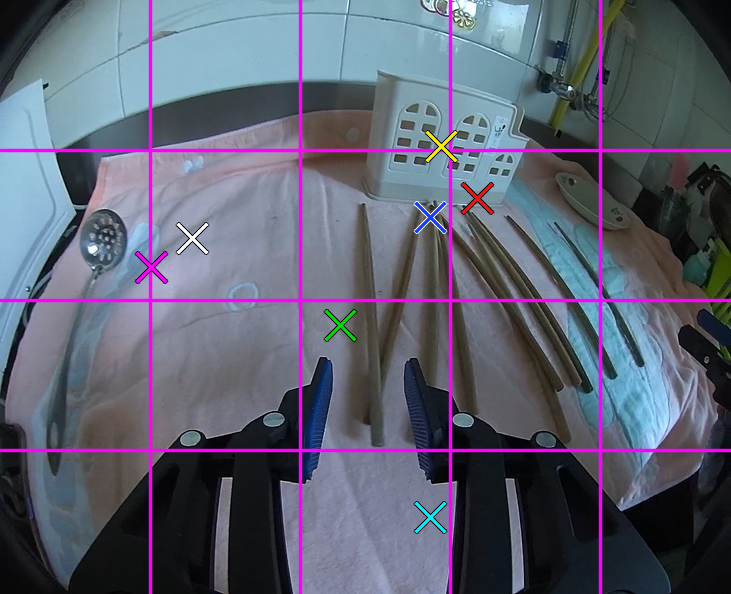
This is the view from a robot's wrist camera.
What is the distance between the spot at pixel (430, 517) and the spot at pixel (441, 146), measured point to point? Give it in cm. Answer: 31.5 cm.
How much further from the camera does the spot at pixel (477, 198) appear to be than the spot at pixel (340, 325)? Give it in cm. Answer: 13.1 cm.
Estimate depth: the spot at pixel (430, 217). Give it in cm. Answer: 29.4 cm.
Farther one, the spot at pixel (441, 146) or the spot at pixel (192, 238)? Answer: The spot at pixel (441, 146).
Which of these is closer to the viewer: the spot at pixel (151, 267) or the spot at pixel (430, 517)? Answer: The spot at pixel (430, 517).
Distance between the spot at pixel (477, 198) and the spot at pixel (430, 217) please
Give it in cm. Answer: 8.3 cm.
